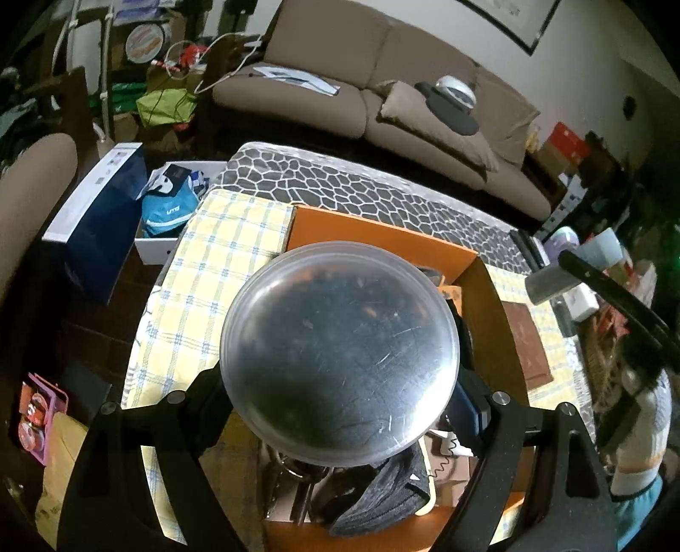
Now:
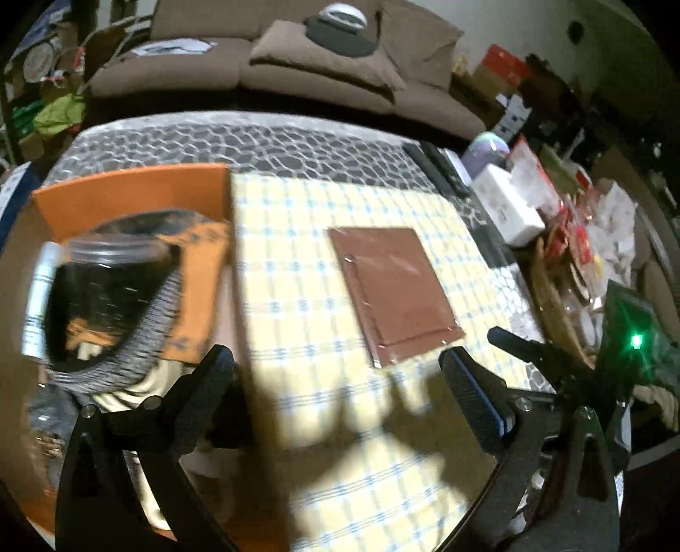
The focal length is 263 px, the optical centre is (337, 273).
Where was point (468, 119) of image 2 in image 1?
[539, 200]
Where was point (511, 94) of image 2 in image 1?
[572, 174]
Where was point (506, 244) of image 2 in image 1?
[572, 320]
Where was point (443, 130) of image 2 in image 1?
[517, 209]
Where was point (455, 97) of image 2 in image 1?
[527, 175]
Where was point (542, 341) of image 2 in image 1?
[589, 392]
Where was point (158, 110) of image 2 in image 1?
[282, 138]
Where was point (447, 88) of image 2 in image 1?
[521, 165]
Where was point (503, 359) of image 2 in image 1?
[570, 399]
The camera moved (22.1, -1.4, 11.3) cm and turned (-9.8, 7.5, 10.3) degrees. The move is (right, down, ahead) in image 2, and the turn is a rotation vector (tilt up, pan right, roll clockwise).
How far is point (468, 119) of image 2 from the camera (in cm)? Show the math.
In image 1: (539, 200)
Lens distortion: too large to triangulate
Depth by eye ≈ 106.0 cm
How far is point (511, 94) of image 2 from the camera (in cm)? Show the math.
In image 1: (572, 174)
Lens distortion: too large to triangulate
Depth by eye ≈ 125.7 cm
